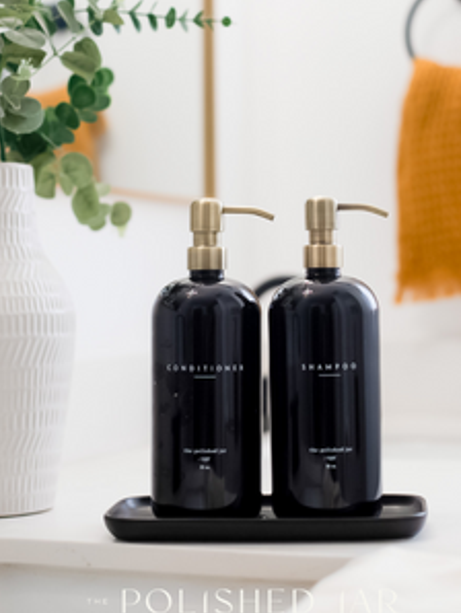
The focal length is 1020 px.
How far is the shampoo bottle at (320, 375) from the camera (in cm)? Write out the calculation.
Opposite edges: (328, 197), (320, 513)
Real span ≈ 19.1 cm
Span in pixels = √((328 - 320)² + (513 - 197)²) = 316 px
Distance = focal length × real span / span in pixels = 1020 × 19.1 / 316 = 61.7 cm
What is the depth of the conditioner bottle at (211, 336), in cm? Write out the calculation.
Opposite edges: (215, 199), (201, 514)
Real span ≈ 19.0 cm
Span in pixels = √((215 - 201)² + (514 - 199)²) = 315 px
Distance = focal length × real span / span in pixels = 1020 × 19.0 / 315 = 61.5 cm
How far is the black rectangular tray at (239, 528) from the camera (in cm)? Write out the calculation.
Opposite edges: (104, 518), (425, 518)
Real span ≈ 19.0 cm
Span in pixels = 425 - 104 = 321 px
Distance = focal length × real span / span in pixels = 1020 × 19.0 / 321 = 60.4 cm
